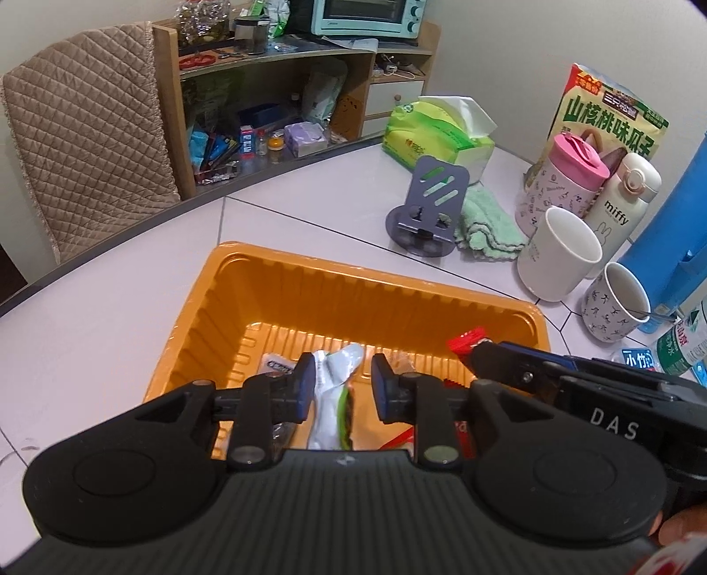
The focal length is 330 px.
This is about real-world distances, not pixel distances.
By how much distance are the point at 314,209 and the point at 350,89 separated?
0.800 meters

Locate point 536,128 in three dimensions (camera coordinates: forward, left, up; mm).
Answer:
(882, -635, 505)

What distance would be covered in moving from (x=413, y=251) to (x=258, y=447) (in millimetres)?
324

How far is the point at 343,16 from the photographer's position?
2.495 ft

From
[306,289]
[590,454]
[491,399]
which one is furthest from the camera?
[306,289]

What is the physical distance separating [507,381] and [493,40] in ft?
3.724

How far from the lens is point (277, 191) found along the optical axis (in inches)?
15.84

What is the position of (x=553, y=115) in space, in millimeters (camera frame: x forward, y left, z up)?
(813, -668, 530)

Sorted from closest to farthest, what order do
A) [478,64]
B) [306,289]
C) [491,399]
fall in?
1. [491,399]
2. [306,289]
3. [478,64]

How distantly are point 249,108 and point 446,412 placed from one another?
3.907ft

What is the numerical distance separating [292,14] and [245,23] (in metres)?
0.254

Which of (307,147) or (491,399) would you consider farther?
(307,147)

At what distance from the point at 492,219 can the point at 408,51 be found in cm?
88.4

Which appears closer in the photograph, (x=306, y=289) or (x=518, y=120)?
(x=306, y=289)

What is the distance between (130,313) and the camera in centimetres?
26.8

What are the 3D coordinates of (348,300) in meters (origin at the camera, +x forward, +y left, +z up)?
(0.257, -0.002, -0.016)

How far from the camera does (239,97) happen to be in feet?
3.385

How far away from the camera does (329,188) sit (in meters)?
0.418

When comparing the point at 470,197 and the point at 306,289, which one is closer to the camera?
the point at 306,289

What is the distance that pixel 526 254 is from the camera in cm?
34.0

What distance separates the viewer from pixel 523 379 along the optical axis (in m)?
0.137

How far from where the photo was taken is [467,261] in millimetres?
370

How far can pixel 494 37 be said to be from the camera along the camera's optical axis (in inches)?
30.79
